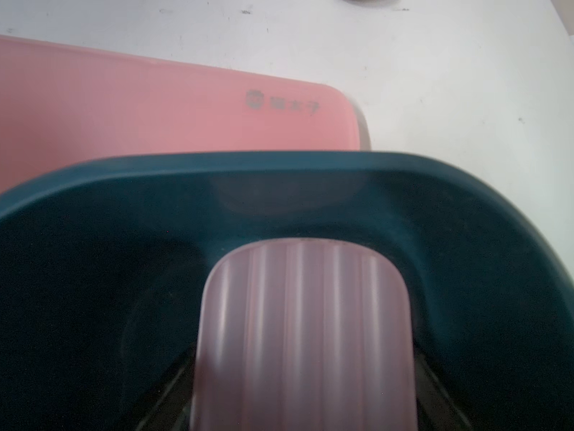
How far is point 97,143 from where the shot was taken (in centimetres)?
11.4

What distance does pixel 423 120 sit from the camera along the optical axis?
0.505 ft

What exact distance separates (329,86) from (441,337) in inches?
5.62

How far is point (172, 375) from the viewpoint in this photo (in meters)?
0.077

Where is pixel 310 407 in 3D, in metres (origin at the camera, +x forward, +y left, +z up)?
(0.067, -0.007, -0.050)

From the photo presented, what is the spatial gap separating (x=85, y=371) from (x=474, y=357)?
148 mm

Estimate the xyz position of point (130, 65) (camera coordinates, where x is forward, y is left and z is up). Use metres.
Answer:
(0.145, 0.090, 0.081)

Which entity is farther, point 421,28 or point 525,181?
point 421,28

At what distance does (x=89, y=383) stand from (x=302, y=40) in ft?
0.655

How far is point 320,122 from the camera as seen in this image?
0.414 ft

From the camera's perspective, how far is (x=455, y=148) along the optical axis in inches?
5.93

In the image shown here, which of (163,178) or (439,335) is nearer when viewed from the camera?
(163,178)

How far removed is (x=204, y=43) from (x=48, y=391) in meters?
0.170

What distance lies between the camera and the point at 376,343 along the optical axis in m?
0.070

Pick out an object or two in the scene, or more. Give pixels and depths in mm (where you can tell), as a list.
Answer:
- tub (290, 164)
- ribbed pink pencil case (305, 328): 72 mm

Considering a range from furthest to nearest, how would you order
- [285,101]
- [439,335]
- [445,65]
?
[445,65], [285,101], [439,335]

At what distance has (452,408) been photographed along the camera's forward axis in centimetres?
6.0

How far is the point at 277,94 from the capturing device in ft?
0.487
